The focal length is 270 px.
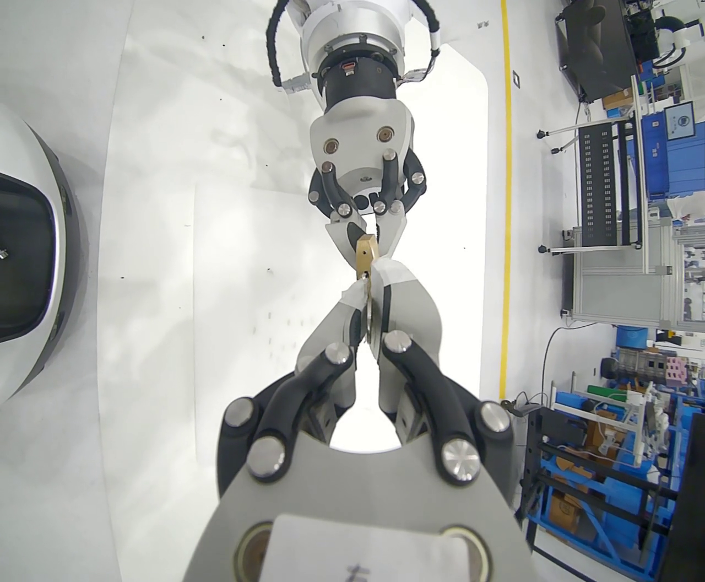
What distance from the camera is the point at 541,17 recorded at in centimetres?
283.1

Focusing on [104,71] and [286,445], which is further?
[104,71]

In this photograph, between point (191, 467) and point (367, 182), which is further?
point (191, 467)

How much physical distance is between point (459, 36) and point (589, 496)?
3483mm

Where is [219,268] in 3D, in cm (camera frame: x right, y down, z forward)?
(-14.2, -1.6, 27.2)

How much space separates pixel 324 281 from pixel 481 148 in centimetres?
45.2

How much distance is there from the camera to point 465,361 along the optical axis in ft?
1.69

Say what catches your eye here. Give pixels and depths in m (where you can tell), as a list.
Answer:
- brass lock [365, 254]
- key [368, 318]: 0.114 m

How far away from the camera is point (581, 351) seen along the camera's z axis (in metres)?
3.23

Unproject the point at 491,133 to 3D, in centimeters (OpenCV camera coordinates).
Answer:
(107.8, -118.6, 201.4)

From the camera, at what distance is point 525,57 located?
2480mm

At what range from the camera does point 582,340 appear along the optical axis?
128.10 inches

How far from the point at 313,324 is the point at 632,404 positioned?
4293 mm

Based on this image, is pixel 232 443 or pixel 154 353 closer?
pixel 232 443

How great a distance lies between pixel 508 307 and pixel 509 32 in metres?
2.61

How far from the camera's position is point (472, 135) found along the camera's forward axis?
0.52 meters

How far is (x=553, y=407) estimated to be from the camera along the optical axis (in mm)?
2540

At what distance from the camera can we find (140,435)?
238mm
